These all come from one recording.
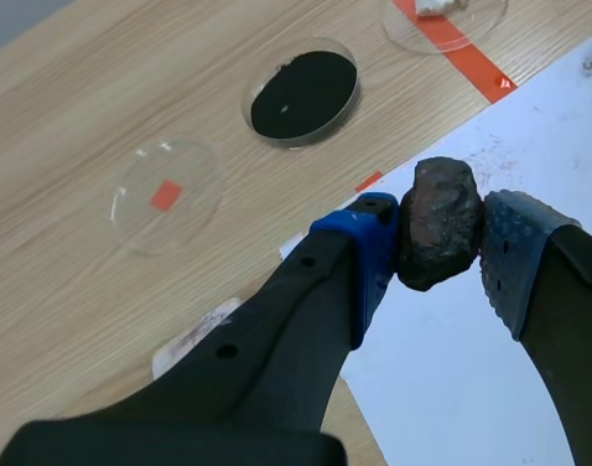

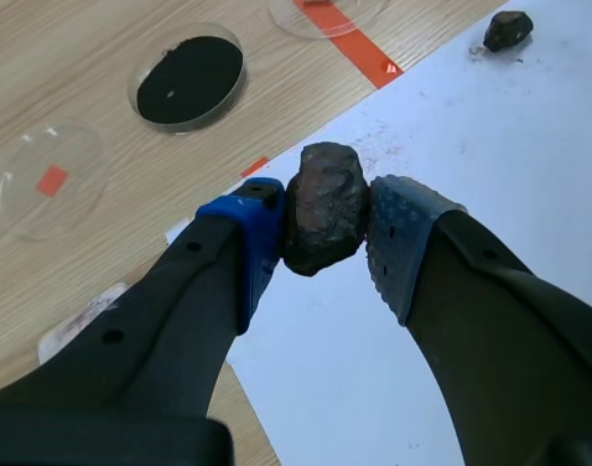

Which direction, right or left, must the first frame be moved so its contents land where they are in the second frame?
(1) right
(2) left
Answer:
(2)
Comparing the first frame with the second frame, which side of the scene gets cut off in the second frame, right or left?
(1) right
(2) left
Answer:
(2)
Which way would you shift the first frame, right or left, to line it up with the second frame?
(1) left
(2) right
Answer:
(1)
